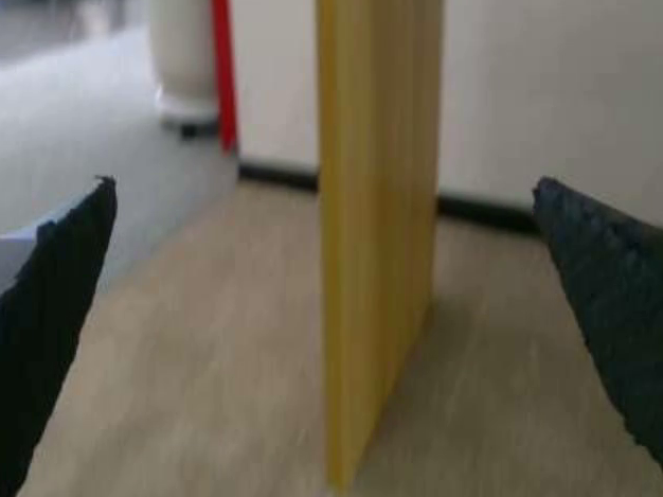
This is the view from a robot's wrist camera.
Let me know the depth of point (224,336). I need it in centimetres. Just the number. 84.9
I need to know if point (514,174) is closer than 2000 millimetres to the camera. yes
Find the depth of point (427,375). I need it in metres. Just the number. 0.774
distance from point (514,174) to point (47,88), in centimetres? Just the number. 210.4
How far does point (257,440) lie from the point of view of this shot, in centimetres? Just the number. 68.2
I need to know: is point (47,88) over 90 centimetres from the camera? yes
